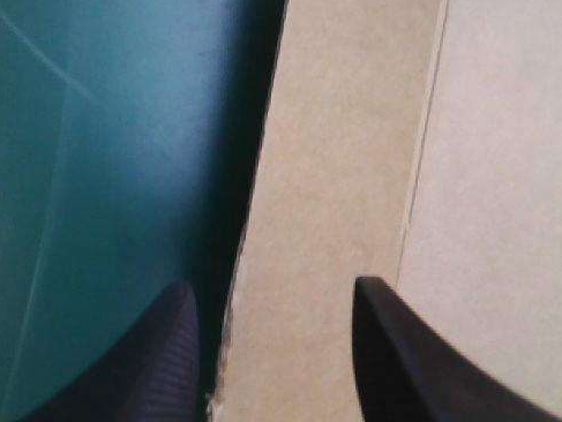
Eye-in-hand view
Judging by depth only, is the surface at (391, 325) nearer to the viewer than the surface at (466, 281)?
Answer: Yes
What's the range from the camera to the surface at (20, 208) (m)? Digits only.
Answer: 0.202
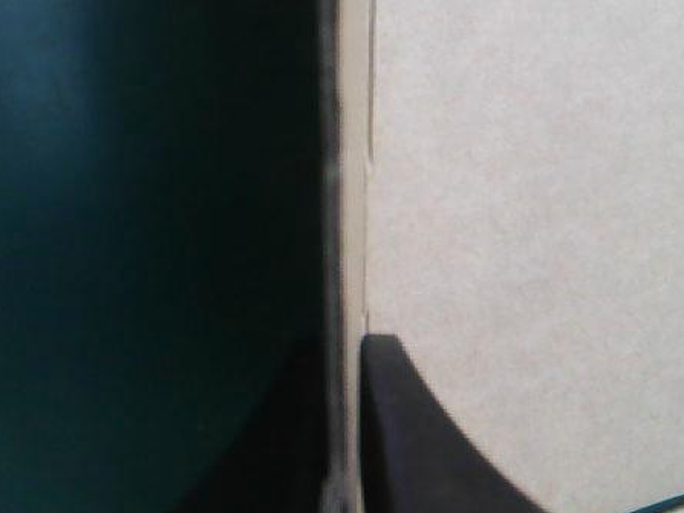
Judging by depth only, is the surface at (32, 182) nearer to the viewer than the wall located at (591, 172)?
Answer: Yes
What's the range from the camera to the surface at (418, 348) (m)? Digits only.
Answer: 0.180
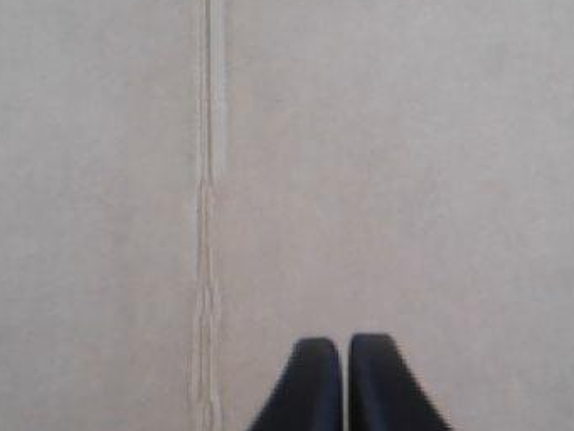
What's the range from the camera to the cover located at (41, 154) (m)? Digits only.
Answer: 0.277
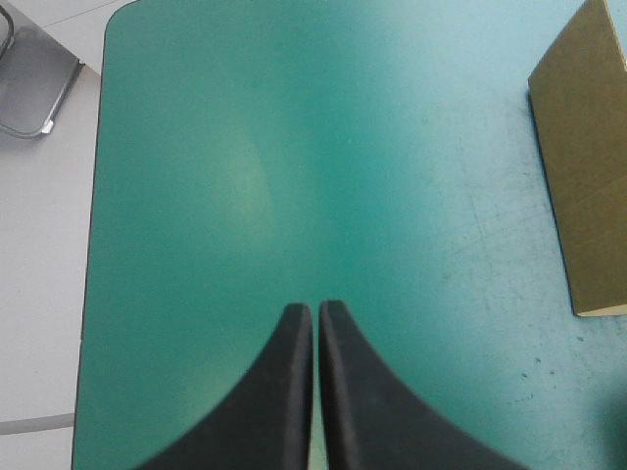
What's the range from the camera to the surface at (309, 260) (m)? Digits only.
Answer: 0.347
